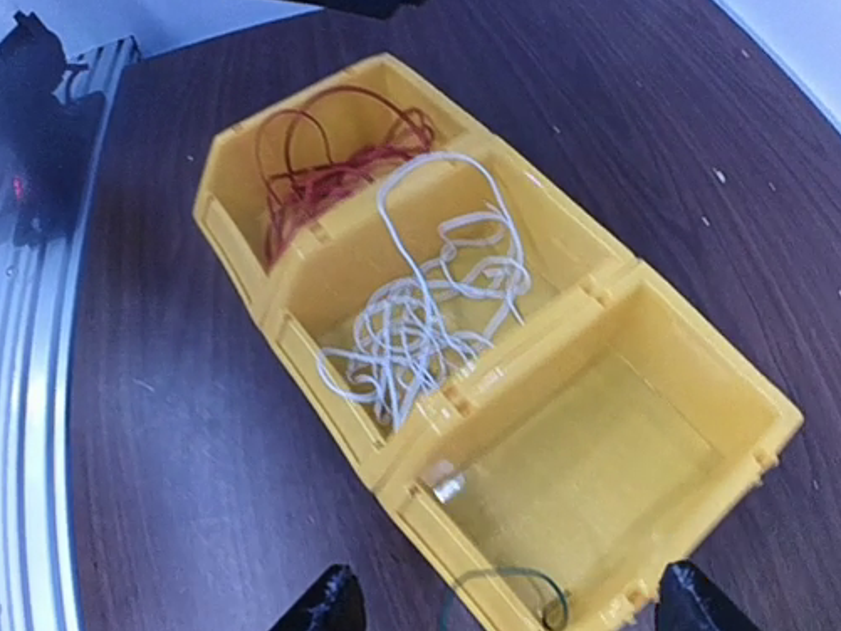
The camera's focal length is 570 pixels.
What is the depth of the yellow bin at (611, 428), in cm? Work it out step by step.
Real span ≈ 18.2 cm
Opposite edges: (349, 456), (585, 213)
Span in the image = √((585 - 349)² + (456 - 213)²) = 339 px
Distance from the camera = focal length × real span / span in the image = 570 × 18.2 / 339 = 30.6 cm
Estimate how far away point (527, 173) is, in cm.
32.4
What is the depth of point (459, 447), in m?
0.269
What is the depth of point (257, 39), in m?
0.532
